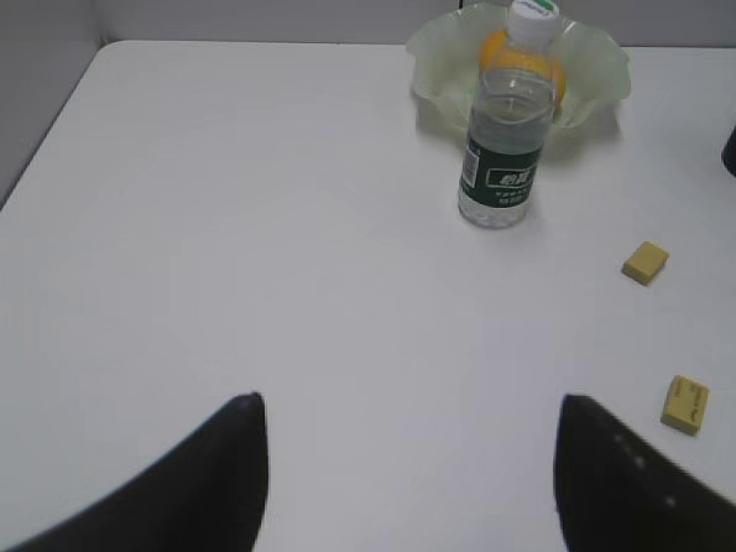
<question>In the camera's view, shifting the gripper which way, left or right, would widen the sideways gap to the small yellow eraser located at (685, 401)? Format: JSON</question>
<answer>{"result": "left"}</answer>
<question>Claim one: the bottle located at (512, 110) sits left of the small yellow eraser located at (685, 401). Claim two: the bottle located at (512, 110) sits right of the small yellow eraser located at (685, 401). Which claim is true, the first claim or the second claim? Format: JSON</question>
<answer>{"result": "the first claim"}</answer>
